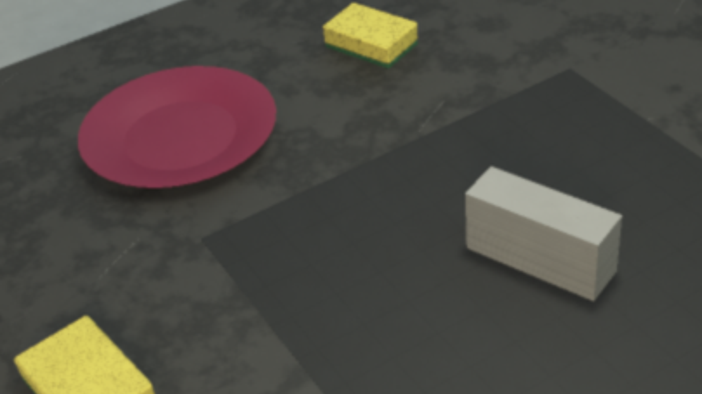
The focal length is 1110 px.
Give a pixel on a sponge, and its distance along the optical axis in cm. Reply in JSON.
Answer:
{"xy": [370, 35], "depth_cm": 123.6}

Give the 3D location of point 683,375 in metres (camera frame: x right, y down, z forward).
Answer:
(0.264, 0.142, 0.872)

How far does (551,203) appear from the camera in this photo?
943 millimetres

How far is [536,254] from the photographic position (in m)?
0.953

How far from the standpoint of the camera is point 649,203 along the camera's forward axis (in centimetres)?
102.8

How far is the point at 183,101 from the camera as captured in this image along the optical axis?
121.5 centimetres

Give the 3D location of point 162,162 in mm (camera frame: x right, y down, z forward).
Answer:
(-192, -35, 1137)

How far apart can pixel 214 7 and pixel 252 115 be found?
0.252 metres

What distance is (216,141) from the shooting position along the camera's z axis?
1155mm

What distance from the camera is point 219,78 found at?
122.2cm

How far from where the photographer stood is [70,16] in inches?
104.83

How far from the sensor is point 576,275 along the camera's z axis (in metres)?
0.937

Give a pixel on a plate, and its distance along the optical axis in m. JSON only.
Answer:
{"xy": [176, 127], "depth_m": 1.180}
